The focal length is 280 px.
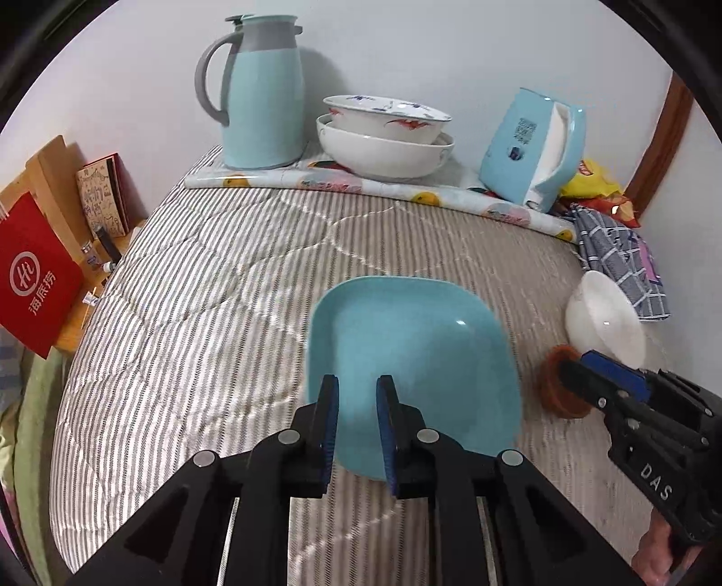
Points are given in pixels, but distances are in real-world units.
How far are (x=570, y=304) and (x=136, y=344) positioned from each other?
0.421 metres

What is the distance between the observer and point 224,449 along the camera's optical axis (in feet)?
0.511

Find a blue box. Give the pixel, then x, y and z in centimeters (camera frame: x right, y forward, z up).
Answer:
(532, 149), at (25.6, 28.9, 23.9)

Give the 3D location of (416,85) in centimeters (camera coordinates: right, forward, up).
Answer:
(10.0, 33.9, 38.3)

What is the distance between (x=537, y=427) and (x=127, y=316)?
1.263 ft

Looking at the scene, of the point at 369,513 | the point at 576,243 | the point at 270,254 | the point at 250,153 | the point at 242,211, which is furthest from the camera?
the point at 576,243

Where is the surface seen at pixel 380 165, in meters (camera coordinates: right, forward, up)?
(0.029, 0.296, 0.177)

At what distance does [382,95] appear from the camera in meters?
0.359

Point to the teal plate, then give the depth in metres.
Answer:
[415,360], 0.195 metres

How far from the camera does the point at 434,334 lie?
0.680 ft

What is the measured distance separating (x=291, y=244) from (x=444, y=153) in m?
0.218

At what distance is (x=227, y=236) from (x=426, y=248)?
0.704ft

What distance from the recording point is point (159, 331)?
0.198 metres

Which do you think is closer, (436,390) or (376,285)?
(436,390)

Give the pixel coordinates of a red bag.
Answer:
(33,281)

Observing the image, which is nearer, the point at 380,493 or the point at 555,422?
the point at 380,493

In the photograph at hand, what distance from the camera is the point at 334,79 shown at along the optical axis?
0.334 m

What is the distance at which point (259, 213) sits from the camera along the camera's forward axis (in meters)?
0.291

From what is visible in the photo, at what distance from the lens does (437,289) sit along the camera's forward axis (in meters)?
0.209

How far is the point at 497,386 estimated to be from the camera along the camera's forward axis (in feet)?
0.562
